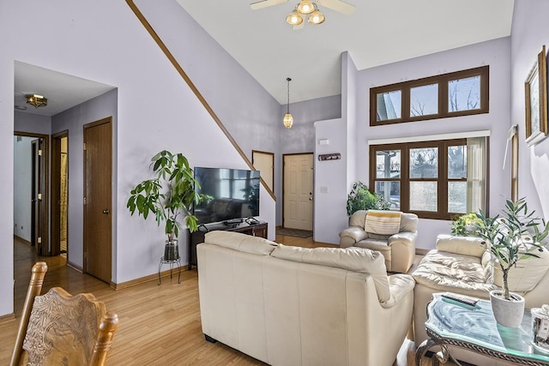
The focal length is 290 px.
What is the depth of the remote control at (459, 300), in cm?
181.9
